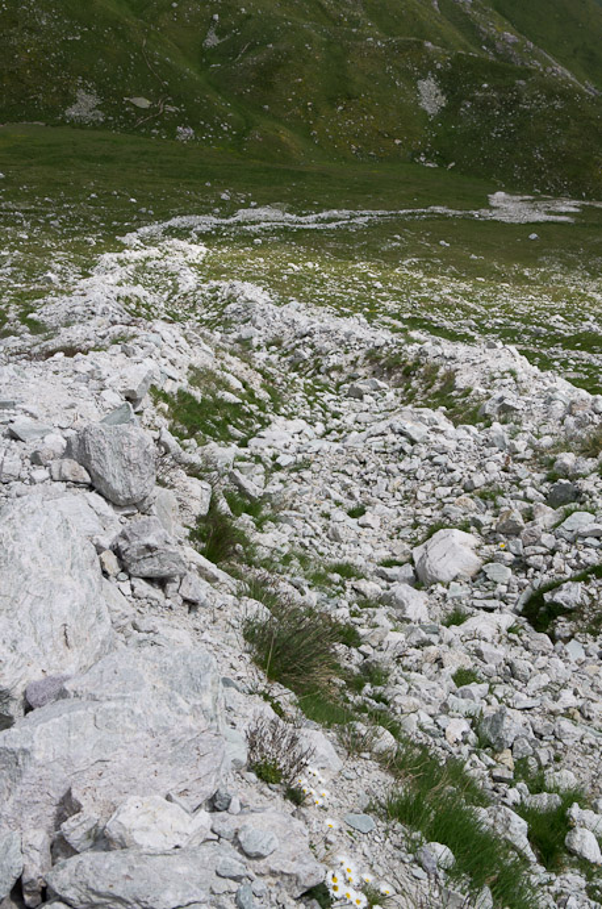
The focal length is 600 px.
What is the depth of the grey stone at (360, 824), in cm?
471.1
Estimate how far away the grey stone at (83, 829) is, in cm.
366.0
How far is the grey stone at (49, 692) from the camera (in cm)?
469.5
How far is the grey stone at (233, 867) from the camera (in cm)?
368.9
